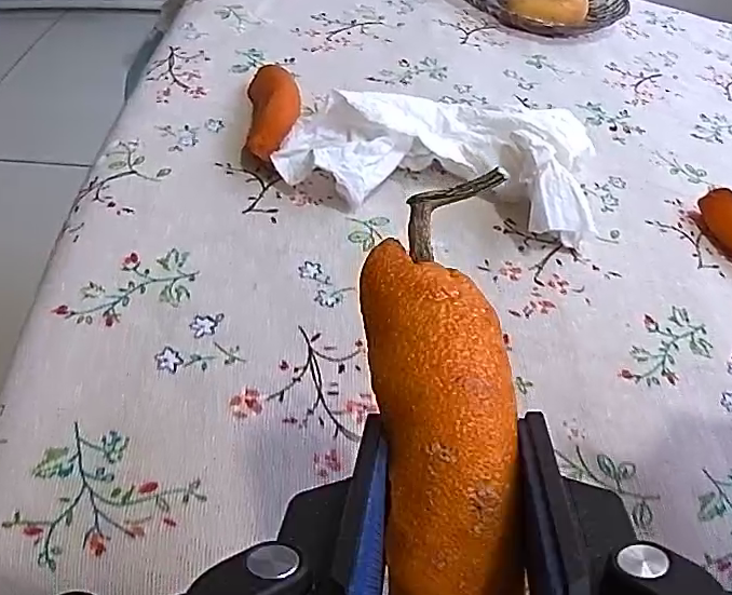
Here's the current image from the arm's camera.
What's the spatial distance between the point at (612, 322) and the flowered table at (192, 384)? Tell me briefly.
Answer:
15.5 cm
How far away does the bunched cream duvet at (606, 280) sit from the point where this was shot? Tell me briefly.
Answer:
This photo doesn't show any bunched cream duvet.
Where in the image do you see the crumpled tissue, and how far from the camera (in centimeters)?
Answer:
(450, 142), 28.2 cm
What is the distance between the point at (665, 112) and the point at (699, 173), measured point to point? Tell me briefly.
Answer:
6.6 cm or so.
